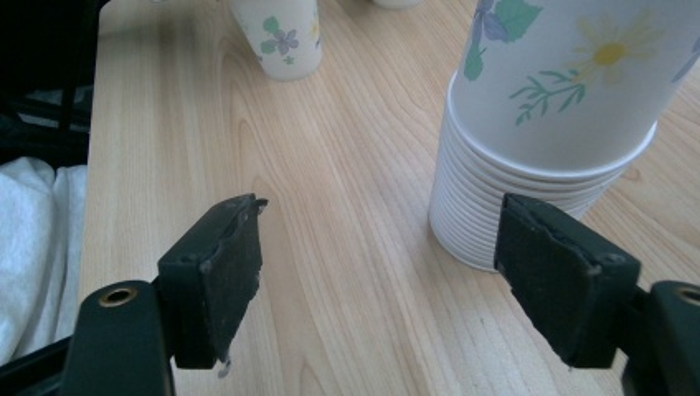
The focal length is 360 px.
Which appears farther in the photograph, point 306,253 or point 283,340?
point 306,253

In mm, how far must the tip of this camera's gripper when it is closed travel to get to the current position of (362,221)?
112

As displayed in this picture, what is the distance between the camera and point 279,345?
192mm

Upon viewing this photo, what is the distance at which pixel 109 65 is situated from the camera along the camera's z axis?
1.117 ft

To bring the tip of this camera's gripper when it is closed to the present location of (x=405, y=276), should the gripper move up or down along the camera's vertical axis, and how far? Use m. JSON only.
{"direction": "down", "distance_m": 0.038}

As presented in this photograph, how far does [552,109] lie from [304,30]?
0.218 metres

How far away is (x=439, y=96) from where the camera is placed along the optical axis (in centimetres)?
27.0

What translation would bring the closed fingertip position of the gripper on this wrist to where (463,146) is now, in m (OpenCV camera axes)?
(0.034, -0.026, 0.022)

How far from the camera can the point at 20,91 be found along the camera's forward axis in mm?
314

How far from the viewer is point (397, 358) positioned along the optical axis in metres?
0.182

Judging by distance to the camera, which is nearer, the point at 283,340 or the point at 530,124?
the point at 530,124

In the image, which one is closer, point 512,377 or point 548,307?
point 548,307

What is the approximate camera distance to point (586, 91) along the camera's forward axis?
9.4 centimetres

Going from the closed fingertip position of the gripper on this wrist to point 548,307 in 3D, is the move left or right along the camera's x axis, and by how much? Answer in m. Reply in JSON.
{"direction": "right", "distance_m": 0.035}

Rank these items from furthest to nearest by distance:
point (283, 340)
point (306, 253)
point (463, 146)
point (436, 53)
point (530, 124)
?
1. point (436, 53)
2. point (306, 253)
3. point (283, 340)
4. point (463, 146)
5. point (530, 124)

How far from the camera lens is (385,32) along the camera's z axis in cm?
31.7

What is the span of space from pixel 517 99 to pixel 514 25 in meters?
0.021

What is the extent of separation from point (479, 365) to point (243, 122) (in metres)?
0.229

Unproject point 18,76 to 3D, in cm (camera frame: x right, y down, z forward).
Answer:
(-29.6, -10.8, 32.0)

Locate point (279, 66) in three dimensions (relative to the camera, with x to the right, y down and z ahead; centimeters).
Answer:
(-5.6, -10.5, 28.7)

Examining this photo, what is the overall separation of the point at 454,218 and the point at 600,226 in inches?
3.80

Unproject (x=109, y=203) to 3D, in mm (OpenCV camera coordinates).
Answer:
(-172, 4, 256)

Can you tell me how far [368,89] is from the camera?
11.11 inches

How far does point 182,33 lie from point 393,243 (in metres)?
0.302

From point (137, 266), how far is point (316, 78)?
19.2cm

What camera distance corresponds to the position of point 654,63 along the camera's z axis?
0.288ft

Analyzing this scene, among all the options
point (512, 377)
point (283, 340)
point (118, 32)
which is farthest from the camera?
point (118, 32)
